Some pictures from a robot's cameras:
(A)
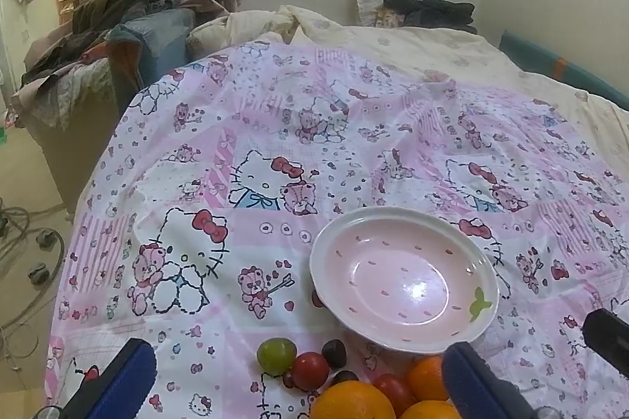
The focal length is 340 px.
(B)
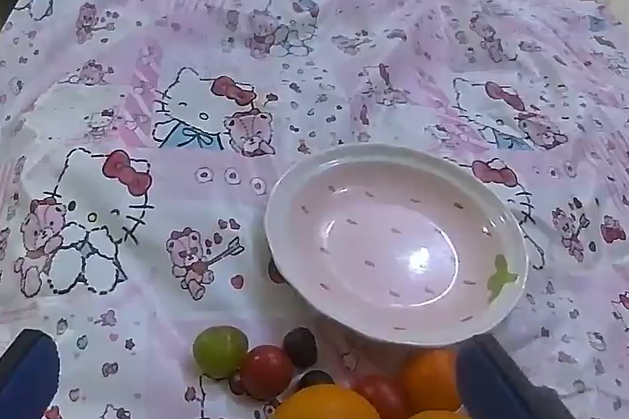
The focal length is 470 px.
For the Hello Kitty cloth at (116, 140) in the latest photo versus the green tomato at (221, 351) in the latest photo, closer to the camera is the green tomato.
